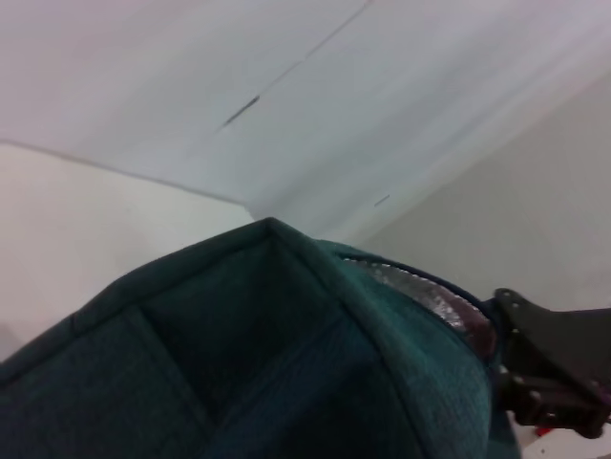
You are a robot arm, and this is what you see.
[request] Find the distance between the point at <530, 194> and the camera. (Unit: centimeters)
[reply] 156.7 centimeters
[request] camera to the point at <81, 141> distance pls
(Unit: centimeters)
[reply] 49.7 centimeters
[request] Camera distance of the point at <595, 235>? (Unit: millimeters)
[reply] 1529 millimeters
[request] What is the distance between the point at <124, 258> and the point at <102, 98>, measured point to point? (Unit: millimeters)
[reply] 131 millimeters
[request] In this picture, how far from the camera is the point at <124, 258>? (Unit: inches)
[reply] 19.4 inches
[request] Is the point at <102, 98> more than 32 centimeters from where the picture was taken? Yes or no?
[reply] yes
